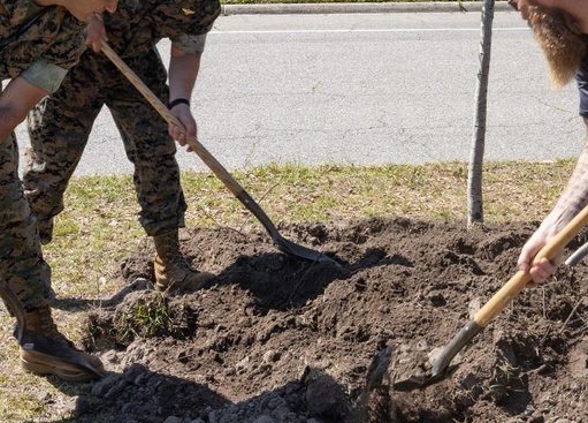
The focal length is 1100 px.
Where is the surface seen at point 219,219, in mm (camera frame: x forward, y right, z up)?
(6711, -449, -50)

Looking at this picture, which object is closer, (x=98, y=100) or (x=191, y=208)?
(x=98, y=100)

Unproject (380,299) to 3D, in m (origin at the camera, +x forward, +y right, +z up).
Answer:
(5.13, 0.40, -0.41)

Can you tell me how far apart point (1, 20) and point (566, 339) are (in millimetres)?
2675

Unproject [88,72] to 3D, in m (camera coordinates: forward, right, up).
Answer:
(5.37, -0.98, 0.66)

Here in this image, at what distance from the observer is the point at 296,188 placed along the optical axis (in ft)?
23.6

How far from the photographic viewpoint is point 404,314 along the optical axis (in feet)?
16.2

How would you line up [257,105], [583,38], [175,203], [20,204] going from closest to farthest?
[583,38] < [20,204] < [175,203] < [257,105]

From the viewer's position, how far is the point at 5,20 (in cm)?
410

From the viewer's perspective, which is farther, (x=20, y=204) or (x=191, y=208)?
(x=191, y=208)

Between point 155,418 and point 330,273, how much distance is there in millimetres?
1367

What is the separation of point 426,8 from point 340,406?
10632 mm

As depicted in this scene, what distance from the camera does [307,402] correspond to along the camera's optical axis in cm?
442

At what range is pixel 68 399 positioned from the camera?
4.72 meters

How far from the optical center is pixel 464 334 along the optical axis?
391 cm

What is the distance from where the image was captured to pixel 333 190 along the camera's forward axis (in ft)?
23.5

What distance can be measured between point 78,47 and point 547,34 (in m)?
1.82

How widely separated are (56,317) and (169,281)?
57 cm

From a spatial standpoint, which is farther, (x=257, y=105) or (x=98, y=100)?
(x=257, y=105)

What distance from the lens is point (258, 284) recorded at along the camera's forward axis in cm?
552

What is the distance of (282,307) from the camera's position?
5377 millimetres

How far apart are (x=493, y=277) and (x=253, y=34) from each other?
26.0ft

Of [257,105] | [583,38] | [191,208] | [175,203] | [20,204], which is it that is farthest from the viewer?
[257,105]
